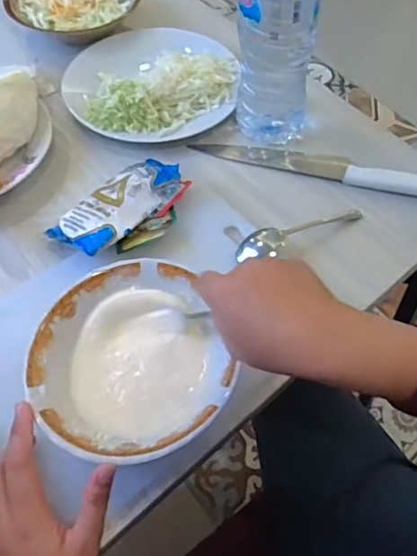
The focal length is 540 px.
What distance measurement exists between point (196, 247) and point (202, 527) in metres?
0.75

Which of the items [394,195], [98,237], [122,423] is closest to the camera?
[122,423]

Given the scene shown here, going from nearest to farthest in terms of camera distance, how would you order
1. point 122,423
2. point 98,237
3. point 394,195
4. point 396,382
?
point 396,382
point 122,423
point 98,237
point 394,195

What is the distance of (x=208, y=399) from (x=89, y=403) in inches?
3.79

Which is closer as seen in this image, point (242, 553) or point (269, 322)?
point (269, 322)

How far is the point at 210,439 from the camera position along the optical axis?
0.48m

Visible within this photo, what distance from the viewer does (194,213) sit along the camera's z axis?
0.57m

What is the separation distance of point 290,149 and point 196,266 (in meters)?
0.22

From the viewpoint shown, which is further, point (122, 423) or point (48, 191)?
point (48, 191)

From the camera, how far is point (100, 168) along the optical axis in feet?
2.15

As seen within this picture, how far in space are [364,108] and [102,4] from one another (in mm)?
1199

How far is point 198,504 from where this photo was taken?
44.08 inches

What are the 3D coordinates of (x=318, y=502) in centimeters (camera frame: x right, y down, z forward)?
(12.1, 24.0, 58.8)

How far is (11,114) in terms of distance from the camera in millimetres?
603

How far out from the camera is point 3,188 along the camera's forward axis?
23.57 inches

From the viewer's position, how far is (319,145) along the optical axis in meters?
0.65

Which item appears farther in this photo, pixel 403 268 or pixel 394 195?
pixel 394 195

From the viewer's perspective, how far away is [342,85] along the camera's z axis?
70.48 inches

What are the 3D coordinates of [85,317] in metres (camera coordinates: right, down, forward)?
(-0.103, 0.032, 0.490)

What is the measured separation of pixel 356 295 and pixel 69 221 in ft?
0.97

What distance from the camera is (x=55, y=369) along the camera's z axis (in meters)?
0.48

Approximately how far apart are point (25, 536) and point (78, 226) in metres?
0.27

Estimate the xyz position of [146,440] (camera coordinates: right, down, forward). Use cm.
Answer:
(-4.4, 12.2, 43.5)
